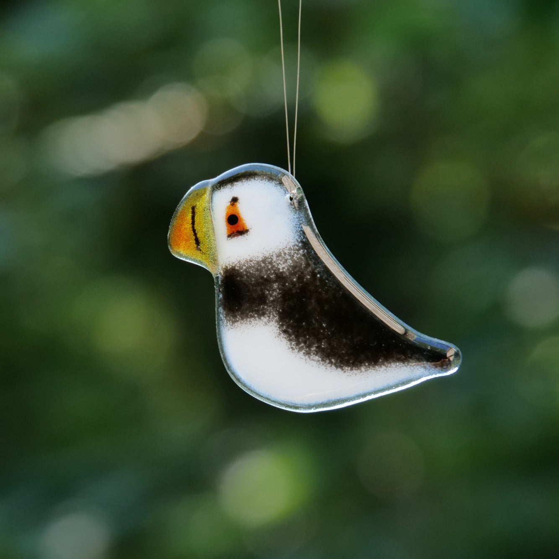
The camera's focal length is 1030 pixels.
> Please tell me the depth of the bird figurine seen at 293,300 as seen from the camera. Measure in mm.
267 mm
